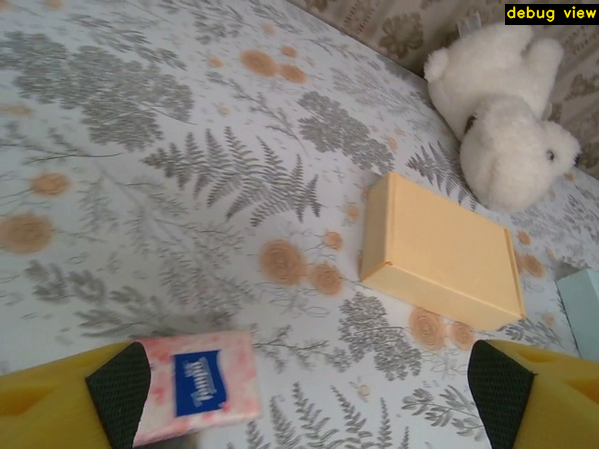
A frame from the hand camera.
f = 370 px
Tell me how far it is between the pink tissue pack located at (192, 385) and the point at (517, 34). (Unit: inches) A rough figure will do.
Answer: Roughly 20 in
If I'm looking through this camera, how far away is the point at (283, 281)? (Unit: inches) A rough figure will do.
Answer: Roughly 11 in
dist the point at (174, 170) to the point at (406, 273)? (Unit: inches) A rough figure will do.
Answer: Roughly 8 in
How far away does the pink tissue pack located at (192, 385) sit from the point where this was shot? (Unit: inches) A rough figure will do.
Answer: Roughly 8 in
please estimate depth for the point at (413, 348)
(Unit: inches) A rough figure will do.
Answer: Roughly 12 in
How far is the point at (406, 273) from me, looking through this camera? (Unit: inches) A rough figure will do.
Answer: Roughly 12 in
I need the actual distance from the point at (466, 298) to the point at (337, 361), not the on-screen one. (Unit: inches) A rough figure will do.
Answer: Roughly 5 in
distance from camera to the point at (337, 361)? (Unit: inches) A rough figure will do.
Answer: Roughly 11 in
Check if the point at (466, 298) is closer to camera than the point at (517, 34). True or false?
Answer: True
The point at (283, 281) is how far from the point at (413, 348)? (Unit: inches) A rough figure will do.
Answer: Roughly 5 in
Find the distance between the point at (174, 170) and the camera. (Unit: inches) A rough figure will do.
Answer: Roughly 12 in
